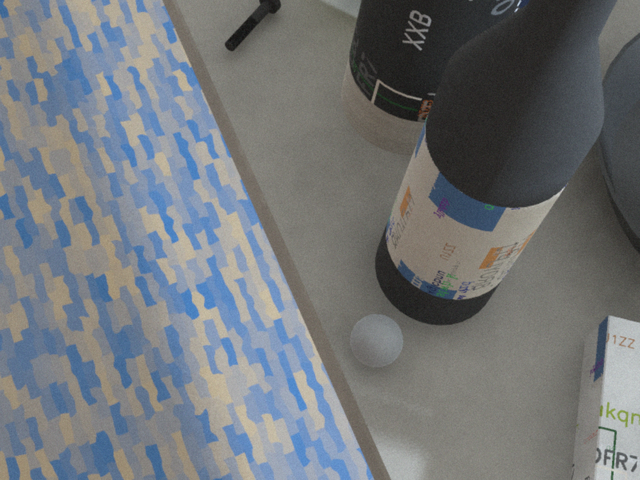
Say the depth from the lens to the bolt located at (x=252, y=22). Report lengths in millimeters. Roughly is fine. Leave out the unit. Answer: 677
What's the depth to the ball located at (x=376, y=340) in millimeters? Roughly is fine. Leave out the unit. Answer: 564
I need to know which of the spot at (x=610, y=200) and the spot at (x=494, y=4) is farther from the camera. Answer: spot at (x=610, y=200)
